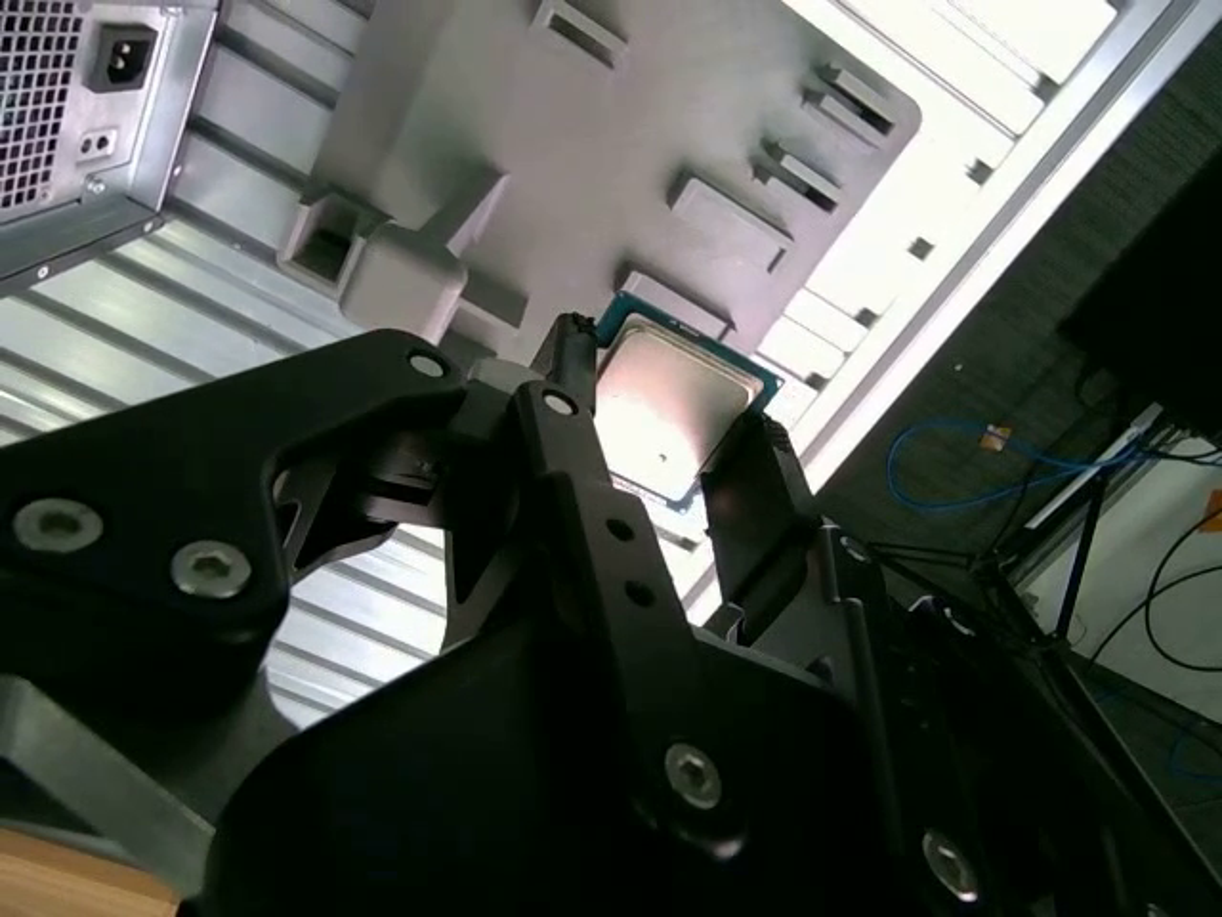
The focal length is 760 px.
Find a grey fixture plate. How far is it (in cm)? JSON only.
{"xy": [600, 128], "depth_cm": 32.2}
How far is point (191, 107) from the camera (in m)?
0.323
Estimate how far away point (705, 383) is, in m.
0.155
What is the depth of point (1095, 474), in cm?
110.4
